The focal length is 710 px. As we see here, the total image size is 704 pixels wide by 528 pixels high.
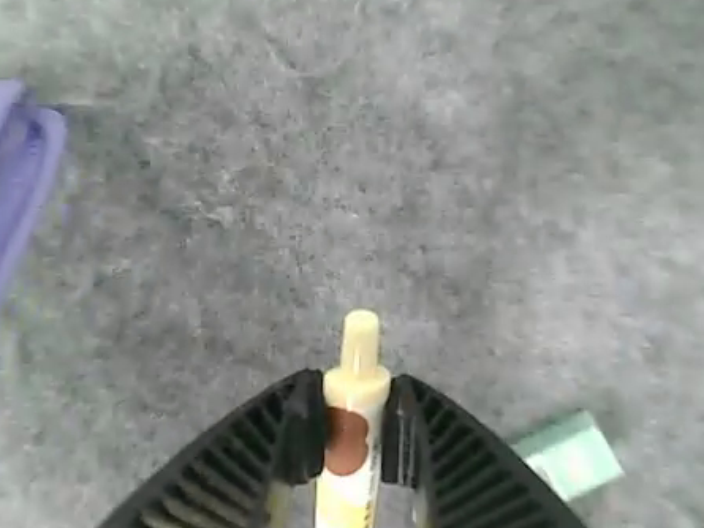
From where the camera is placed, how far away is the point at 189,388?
229 mm

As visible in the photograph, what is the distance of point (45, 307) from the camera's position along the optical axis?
0.233 m

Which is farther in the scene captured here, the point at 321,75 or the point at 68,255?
the point at 68,255

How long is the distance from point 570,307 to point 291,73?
0.104 metres

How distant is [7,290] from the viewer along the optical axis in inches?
9.23

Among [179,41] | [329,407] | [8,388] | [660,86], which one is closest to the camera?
[329,407]

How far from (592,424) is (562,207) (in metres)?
0.063

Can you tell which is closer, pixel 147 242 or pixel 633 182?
pixel 633 182

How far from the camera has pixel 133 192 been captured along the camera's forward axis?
0.724 feet

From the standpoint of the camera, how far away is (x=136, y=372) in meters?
0.232

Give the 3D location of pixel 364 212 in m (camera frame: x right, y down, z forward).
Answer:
(0.004, -0.015, 0.209)

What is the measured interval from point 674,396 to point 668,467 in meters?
0.022

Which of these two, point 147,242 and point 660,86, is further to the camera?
point 147,242

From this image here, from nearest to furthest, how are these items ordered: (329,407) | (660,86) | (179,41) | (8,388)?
(329,407) < (660,86) < (179,41) < (8,388)

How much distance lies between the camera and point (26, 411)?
0.242 meters

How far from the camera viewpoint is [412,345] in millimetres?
213

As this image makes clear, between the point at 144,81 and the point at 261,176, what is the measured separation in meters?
0.043

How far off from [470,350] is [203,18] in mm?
122

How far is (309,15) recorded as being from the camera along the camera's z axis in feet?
0.661

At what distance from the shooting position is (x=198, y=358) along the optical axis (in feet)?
0.744

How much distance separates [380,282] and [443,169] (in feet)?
0.124

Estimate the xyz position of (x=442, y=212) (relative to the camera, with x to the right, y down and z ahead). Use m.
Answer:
(0.026, -0.015, 0.204)

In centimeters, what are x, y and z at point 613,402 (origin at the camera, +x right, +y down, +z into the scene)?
(7.7, 4.1, 20.5)
